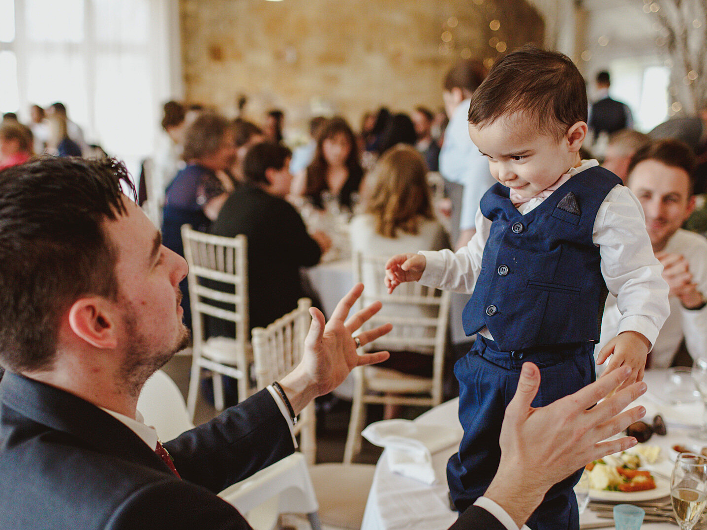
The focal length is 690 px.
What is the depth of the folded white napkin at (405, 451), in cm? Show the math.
Edge pixels: (371, 423), (456, 444)
Physical size: about 18.8 cm
Size in the image = sqrt((456 - 371)^2 + (444 - 423)^2) = 88 px
Depth = focal length * physical size / size in the image = 690 * 18.8 / 88 = 147.4 cm
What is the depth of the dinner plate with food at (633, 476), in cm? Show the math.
Edge pixels: (589, 476), (669, 476)
Physical size: about 15.8 cm
Size in the image = 669 - 589 = 80 px
Depth = focal length * physical size / size in the image = 690 * 15.8 / 80 = 136.3 cm
